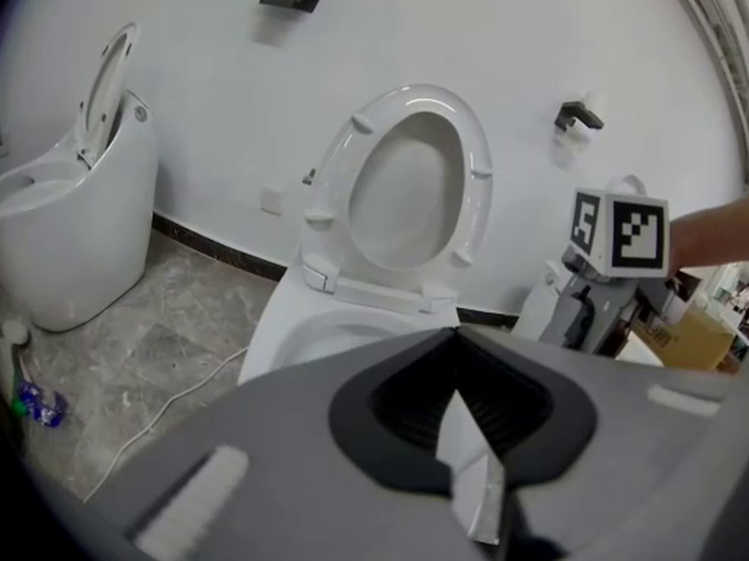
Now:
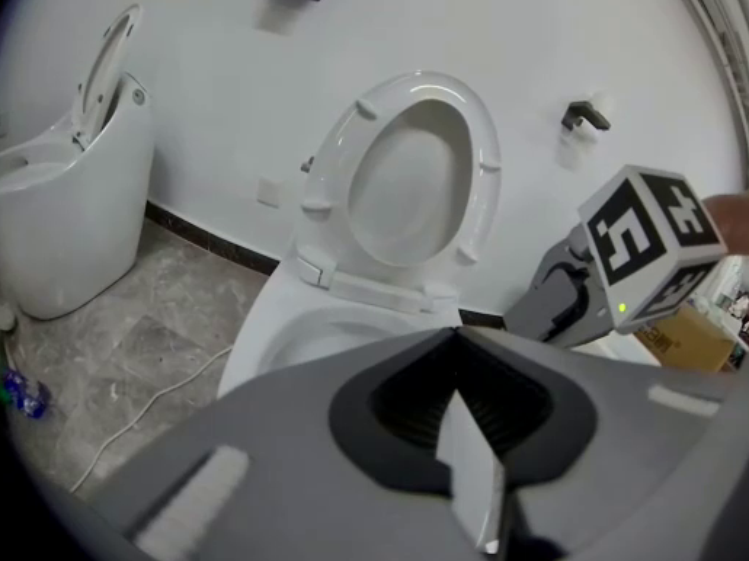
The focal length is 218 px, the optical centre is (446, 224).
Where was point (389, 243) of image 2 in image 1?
[388, 248]
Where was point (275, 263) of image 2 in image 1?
[282, 270]
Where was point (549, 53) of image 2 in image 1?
[540, 55]
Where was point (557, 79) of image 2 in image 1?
[549, 80]
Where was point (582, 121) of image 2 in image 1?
[575, 121]
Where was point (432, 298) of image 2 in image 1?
[431, 299]
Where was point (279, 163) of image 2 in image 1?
[281, 170]
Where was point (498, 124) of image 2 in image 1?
[491, 128]
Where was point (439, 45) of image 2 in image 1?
[432, 53]
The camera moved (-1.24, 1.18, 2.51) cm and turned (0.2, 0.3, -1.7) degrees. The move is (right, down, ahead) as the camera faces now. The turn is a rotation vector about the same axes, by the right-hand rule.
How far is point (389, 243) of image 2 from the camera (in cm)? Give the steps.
Same point in image 1: (388, 248)
Lens distortion: small
Corrected for the turn = (388, 248) rotated by (-0.2, -0.3, 1.7) degrees = (386, 247)
Disparity in y = 247 − 243 = 4 px, too small to triangulate
Estimated depth ≈ 43.1 cm
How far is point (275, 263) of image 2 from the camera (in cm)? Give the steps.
Same point in image 1: (282, 270)
Lens distortion: too large to triangulate
Estimated depth ≈ 71.7 cm
